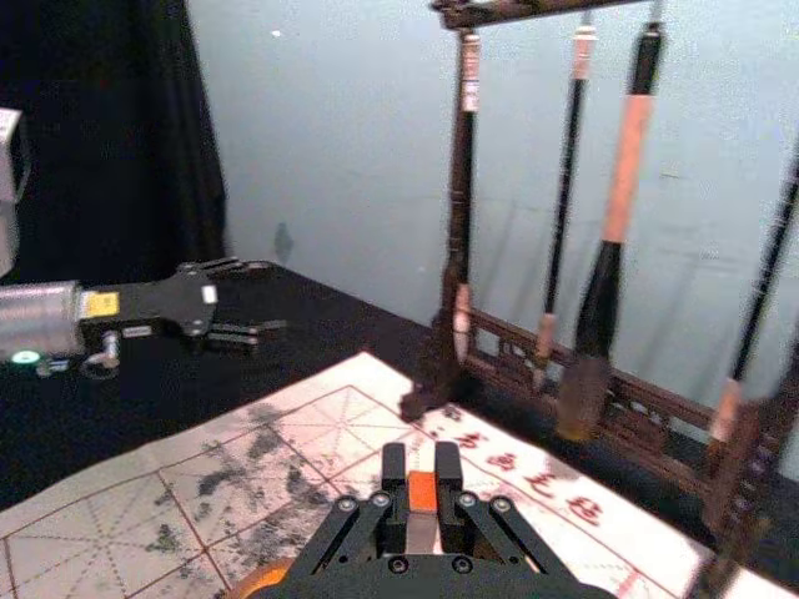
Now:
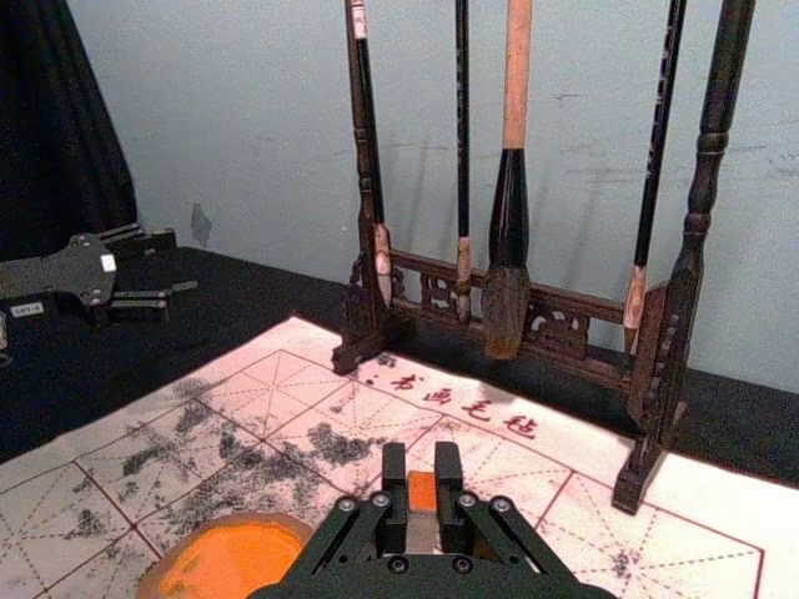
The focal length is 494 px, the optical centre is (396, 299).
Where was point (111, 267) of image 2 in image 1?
[211, 299]
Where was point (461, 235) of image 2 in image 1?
[546, 311]
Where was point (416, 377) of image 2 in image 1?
[480, 436]
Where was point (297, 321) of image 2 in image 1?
[368, 357]
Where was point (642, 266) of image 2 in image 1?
[738, 380]
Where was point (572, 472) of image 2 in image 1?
[635, 572]
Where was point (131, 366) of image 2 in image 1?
[212, 381]
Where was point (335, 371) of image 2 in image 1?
[401, 417]
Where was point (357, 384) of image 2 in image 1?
[421, 435]
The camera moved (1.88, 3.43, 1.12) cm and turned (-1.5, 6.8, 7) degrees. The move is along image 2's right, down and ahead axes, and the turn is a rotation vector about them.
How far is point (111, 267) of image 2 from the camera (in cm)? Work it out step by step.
In image 1: (211, 299)
Lens distortion: small
With the camera's turn undone = (211, 299) rotated by (1.5, -6.8, -7) degrees = (142, 313)
Disparity in y = 313 - 267 = 46 px
Pixels from centre = 313 - 299 = 14 px
Depth = (focal length · move down - pixels from centre · move ahead) / disparity = (494 · 3.43 - 14 · 1.12) / 46 = (1694.42 - 15.68) / 46 = 1678.74 / 46 = 36.5 cm
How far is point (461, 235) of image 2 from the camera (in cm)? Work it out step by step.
In image 1: (546, 311)
Lens distortion: small
With the camera's turn undone = (546, 311) rotated by (1.5, -6.8, -7) degrees = (484, 284)
Disparity in y = 284 - 235 = 49 px
Pixels from centre = 284 - 299 = -15 px
Depth = (focal length · move down - pixels from centre · move ahead) / disparity = (494 · 3.43 - (-15) · 1.12) / 49 = (1694.42 - (-16.8)) / 49 = 1711.22 / 49 = 34.9 cm
